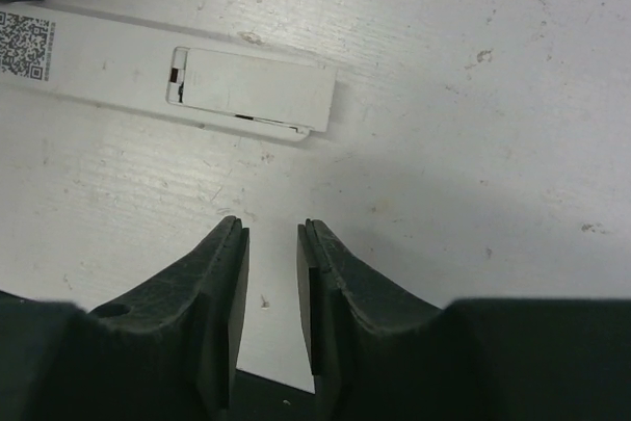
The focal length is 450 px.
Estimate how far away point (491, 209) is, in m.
0.203
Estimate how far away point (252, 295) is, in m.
0.219
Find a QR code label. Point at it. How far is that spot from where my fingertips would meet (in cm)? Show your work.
Where the fingertips would meet: at (271, 226), depth ~ 14.9 cm
QR code label: at (22, 41), depth ~ 19.2 cm
Ahead = object depth - fingertip depth = 19.2 - 14.9 = 4.3 cm
Right of the fingertips ~ -10.8 cm
Down from the fingertips ~ -7.4 cm
Straight-line distance = sqrt(ahead**2 + right**2 + down**2) = sqrt(4.3**2 + (-10.8)**2 + (-7.4)**2) = 13.8 cm
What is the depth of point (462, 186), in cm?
20.3
